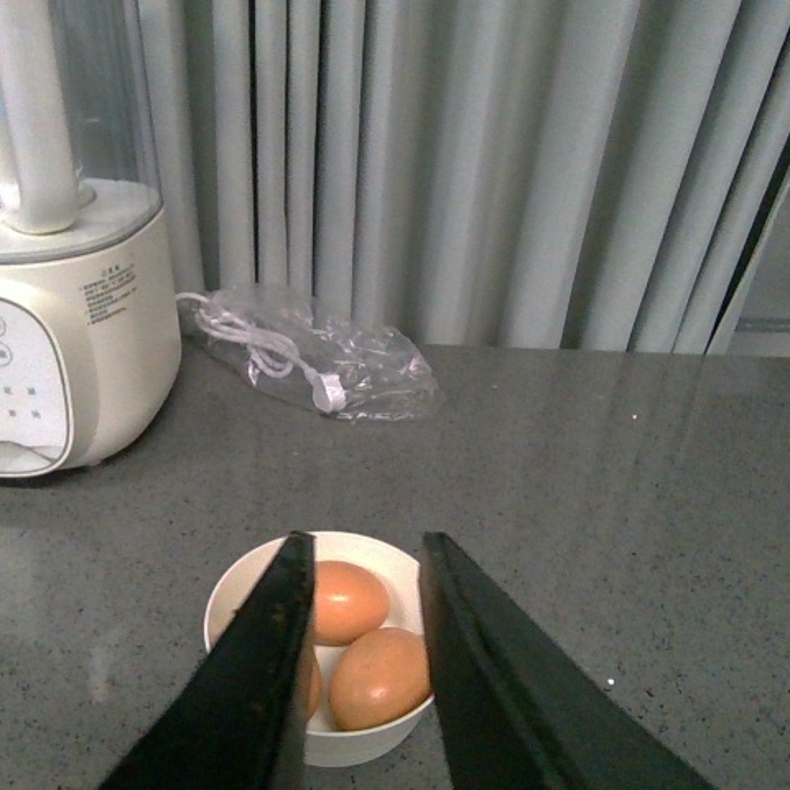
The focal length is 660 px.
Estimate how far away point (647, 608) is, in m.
0.378
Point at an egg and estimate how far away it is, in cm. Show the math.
Position in the image: (382, 682)
Edge pixels: (370, 632), (385, 723)
Size in the image = √((385 - 370)² + (723 - 632)²) = 92 px
Real size ≈ 4.1 cm
Depth = focal length · real size / size in the image = 660 · 4.1 / 92 = 29.4 cm
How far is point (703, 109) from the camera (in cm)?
54.6
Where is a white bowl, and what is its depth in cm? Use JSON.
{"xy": [334, 748], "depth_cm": 27.1}
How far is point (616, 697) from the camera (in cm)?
32.9
